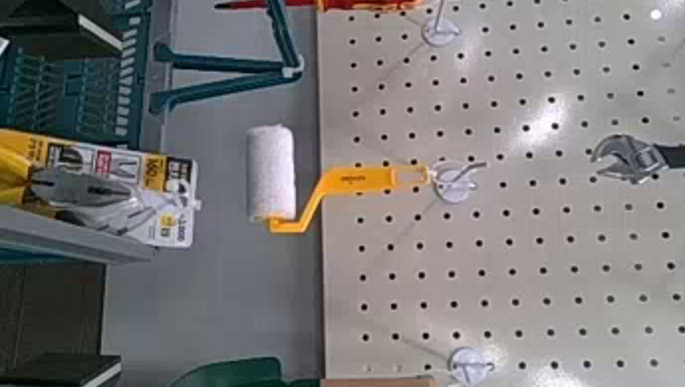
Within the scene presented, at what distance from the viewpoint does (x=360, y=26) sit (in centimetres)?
49.0

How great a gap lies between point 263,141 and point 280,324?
209 mm

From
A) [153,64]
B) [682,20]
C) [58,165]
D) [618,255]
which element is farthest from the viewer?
[682,20]

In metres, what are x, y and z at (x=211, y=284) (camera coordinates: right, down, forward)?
(-0.147, 0.103, 0.472)

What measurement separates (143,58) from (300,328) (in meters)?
0.30

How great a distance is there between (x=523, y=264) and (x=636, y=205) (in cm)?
12.4

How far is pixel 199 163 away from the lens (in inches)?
19.87

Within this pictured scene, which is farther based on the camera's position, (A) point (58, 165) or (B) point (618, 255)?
(B) point (618, 255)

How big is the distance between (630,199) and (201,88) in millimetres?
411

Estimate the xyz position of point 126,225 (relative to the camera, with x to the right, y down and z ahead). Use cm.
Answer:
(-15.6, 2.3, 30.3)

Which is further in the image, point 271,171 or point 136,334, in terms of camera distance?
point 136,334

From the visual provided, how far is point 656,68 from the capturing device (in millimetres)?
451

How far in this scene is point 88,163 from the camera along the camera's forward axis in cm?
29.7

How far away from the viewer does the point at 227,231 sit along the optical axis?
48.4cm

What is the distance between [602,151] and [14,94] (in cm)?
49.1

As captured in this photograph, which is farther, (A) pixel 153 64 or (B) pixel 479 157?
(B) pixel 479 157

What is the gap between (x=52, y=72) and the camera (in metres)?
0.36

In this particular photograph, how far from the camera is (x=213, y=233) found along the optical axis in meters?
0.48

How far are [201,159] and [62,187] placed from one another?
0.23 m

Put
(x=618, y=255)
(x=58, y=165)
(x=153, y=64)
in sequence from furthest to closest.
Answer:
(x=618, y=255), (x=153, y=64), (x=58, y=165)

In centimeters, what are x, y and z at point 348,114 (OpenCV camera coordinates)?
(0.6, -8.6, 46.8)

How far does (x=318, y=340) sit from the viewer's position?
1.464 ft

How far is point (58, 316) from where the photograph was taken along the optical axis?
432 millimetres
